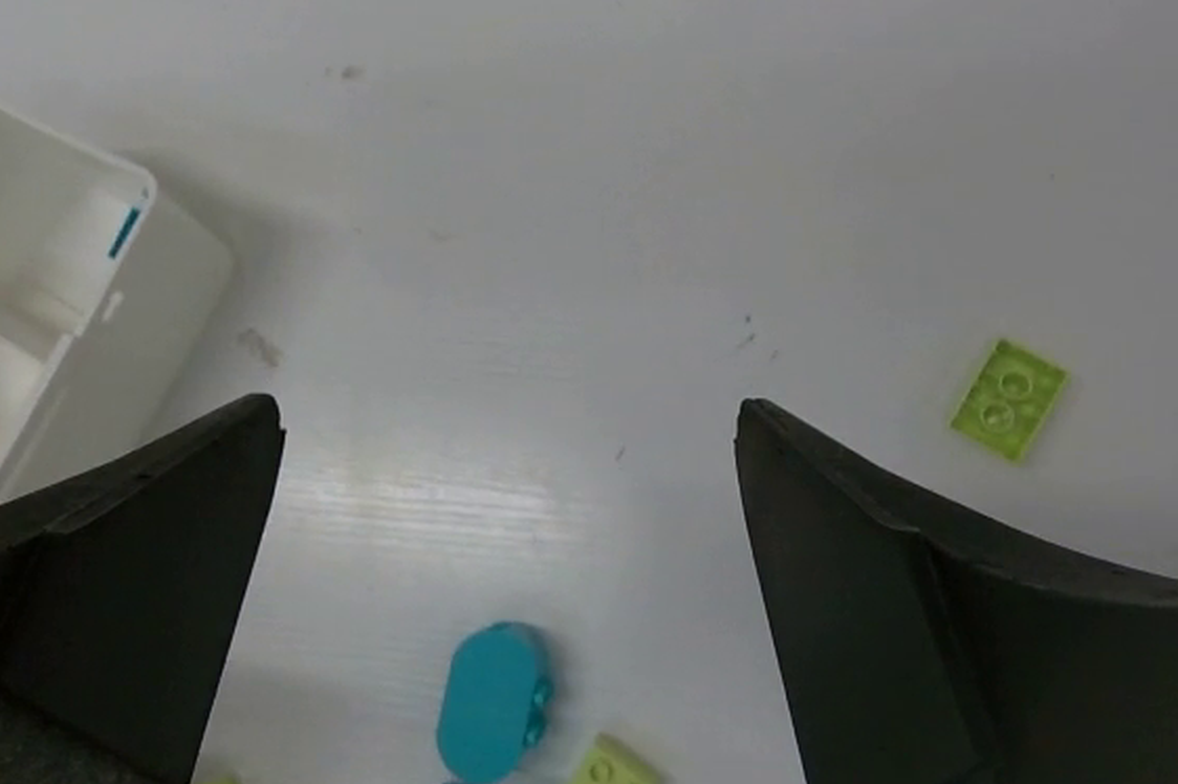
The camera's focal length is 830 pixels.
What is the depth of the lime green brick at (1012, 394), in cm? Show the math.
Physical size ≈ 4.5 cm
Edges: (984, 445), (1035, 356)
Apparent size = sqrt((1035 - 984)^2 + (445 - 356)^2) = 103 px
Distance = focal length * physical size / apparent size = 830 * 4.5 / 103 = 36.3 cm
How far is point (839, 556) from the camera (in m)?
0.10
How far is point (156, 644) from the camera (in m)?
0.10
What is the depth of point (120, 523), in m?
0.09
